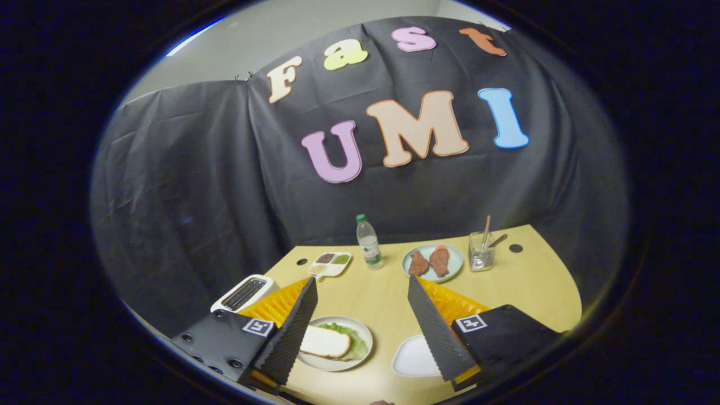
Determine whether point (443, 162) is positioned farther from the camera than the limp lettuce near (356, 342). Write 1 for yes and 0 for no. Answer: 1
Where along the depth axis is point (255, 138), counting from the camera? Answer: 84.1 cm.
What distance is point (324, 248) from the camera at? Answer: 88.9 cm.
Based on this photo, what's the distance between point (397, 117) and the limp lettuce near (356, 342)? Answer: 82.1 cm.
